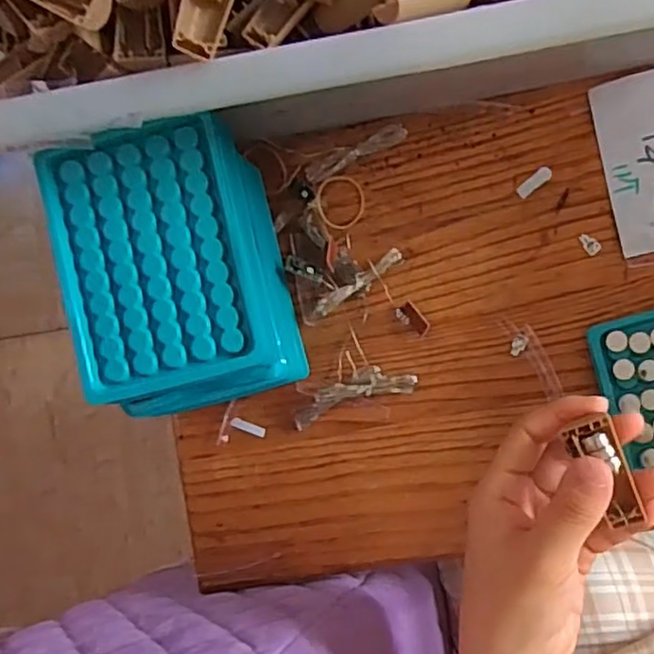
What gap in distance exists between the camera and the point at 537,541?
0.241 meters

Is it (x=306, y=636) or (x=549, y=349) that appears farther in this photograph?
(x=549, y=349)

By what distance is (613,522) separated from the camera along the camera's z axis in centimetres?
24.9

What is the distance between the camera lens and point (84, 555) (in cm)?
102.5

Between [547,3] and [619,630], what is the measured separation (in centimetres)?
34.1

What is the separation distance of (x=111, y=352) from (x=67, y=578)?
818 mm

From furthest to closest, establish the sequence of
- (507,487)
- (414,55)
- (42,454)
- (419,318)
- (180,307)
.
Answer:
1. (42,454)
2. (419,318)
3. (180,307)
4. (414,55)
5. (507,487)

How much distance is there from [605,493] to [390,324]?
0.597 feet

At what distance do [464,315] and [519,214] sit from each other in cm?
6.6

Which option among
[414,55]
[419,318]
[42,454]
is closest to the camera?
[414,55]

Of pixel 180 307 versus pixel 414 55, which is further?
pixel 180 307

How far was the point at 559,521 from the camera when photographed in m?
0.236

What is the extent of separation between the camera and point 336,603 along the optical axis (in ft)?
1.131

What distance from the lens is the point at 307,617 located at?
1.068 ft

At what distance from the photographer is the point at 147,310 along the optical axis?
343 mm

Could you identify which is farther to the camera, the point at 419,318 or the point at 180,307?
the point at 419,318

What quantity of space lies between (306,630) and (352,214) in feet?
0.769

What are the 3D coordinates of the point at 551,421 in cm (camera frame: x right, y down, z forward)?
(9.6, 4.1, 26.0)

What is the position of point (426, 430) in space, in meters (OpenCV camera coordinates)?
(0.061, 0.063, 0.373)

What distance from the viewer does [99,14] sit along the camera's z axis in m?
0.296

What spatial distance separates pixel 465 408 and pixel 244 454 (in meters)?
0.140

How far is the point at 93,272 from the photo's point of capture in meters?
0.353

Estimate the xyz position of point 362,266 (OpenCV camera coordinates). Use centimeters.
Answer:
(2.5, -3.2, 38.8)
